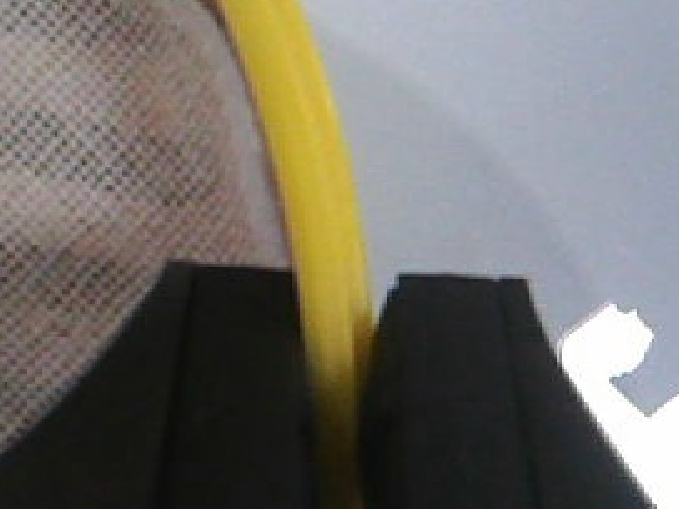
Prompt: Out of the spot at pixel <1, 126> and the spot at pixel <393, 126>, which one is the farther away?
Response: the spot at pixel <393, 126>

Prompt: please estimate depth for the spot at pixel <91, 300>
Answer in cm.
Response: 14.0cm

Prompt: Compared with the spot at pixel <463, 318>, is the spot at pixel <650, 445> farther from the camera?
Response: yes

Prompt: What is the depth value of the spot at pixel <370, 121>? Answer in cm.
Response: 24.9cm

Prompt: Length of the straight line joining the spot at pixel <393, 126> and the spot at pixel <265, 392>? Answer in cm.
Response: 15.7cm

